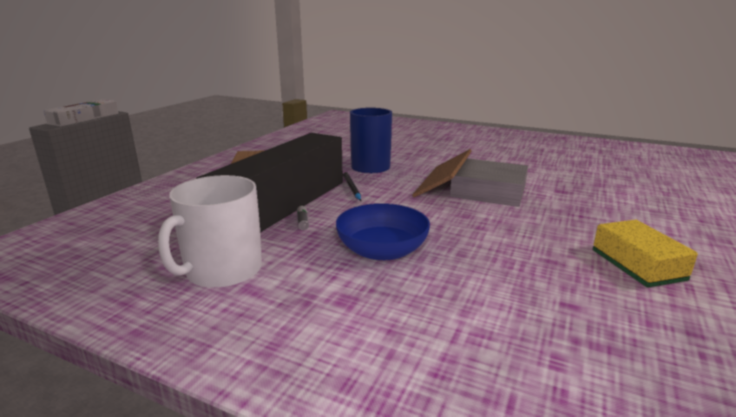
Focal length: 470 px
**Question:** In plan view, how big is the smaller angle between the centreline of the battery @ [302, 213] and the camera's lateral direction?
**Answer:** 80 degrees.

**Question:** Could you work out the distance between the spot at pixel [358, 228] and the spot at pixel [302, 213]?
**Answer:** 8.5 cm.

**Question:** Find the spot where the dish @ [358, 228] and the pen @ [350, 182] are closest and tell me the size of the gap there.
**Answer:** 7.9 cm.

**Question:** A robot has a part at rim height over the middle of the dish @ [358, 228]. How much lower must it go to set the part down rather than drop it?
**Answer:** 2.7 cm.

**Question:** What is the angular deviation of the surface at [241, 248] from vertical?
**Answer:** 2 degrees.

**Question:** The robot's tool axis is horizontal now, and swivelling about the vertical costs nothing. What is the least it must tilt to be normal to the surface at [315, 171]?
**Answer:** 0 degrees.

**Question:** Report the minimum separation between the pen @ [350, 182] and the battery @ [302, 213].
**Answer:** 8.5 cm.

